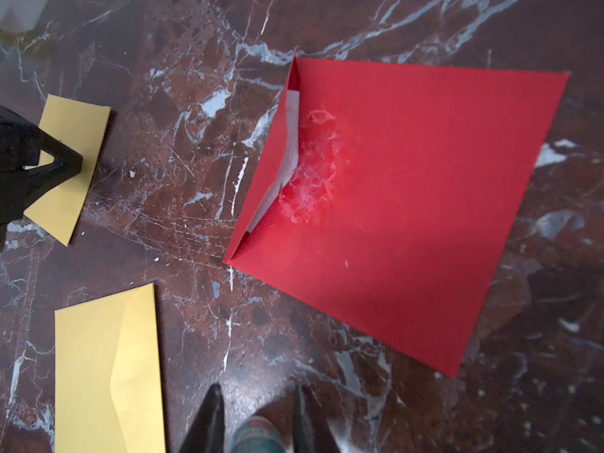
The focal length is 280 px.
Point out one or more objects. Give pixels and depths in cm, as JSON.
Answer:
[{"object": "red envelope", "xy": [408, 208], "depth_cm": 12.6}, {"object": "desk", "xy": [189, 199], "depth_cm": 16.8}]

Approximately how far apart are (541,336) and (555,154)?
0.060 metres

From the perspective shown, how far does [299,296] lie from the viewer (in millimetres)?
135

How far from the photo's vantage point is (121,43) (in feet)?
0.711

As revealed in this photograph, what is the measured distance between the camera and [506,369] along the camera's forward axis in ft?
0.363

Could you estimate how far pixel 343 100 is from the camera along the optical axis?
0.470 feet

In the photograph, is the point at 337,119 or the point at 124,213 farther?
the point at 124,213

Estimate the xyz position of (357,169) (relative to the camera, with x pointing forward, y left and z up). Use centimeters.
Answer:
(13.5, -2.4, 2.4)

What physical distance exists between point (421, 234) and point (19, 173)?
192 millimetres

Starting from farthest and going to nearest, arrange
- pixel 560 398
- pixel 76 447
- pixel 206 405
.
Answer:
pixel 76 447 → pixel 560 398 → pixel 206 405

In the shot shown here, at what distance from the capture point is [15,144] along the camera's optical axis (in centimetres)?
11.7

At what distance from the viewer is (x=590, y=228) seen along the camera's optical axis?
0.111m

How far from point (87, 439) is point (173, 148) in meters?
0.190

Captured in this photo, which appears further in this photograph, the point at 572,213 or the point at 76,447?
the point at 76,447

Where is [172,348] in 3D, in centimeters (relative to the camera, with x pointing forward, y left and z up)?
(15.5, 7.7, -6.7)

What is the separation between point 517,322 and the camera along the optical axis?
11.2 cm

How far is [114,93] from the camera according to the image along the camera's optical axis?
21.1 centimetres

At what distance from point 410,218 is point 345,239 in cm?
2.7
